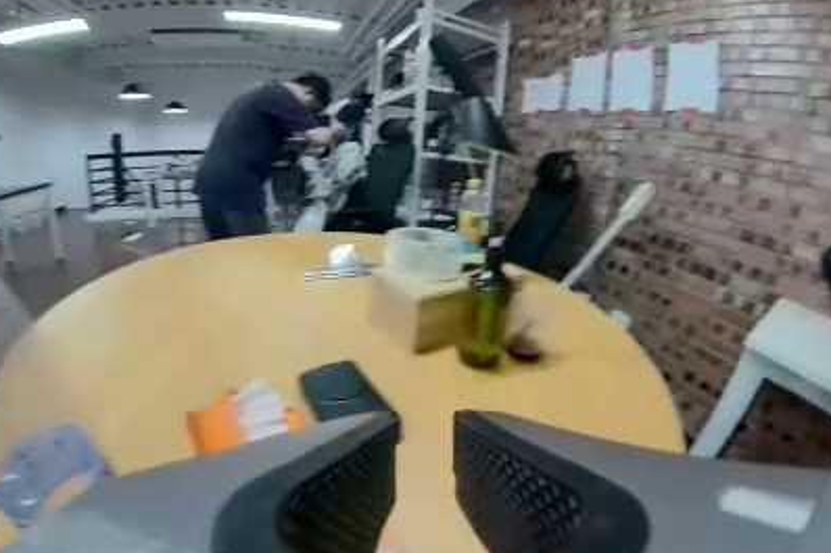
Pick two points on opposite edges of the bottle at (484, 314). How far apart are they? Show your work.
True size ≈ 16.3 cm
Edges: (476, 365), (498, 237)
Size in the image = √((498 - 476)² + (365 - 237)²) = 130 px
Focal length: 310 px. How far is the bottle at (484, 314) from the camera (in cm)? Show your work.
Depth = focal length × true size / size in the image = 310 × 16.3 / 130 = 38.9 cm
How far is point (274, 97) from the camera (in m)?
1.325
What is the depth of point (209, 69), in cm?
438.7
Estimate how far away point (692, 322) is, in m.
1.019
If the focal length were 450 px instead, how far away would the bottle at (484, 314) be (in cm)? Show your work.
Depth = focal length × true size / size in the image = 450 × 16.3 / 130 = 56.4 cm
